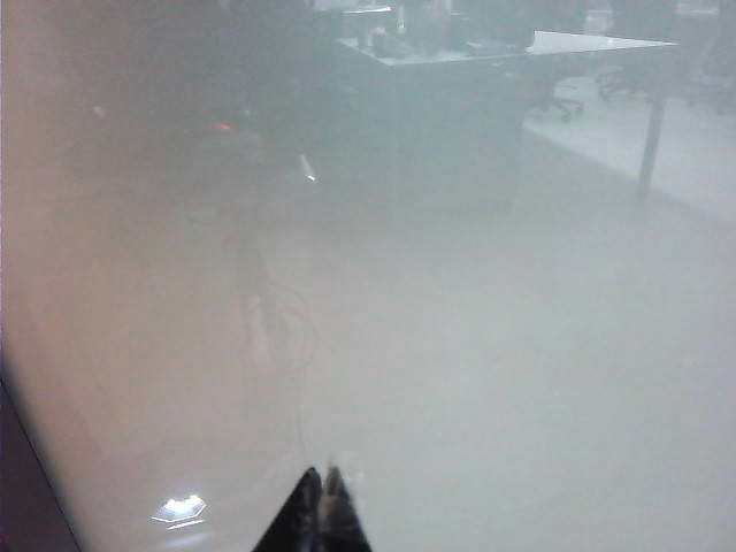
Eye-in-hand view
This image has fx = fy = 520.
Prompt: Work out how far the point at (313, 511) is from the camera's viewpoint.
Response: 0.084 metres.

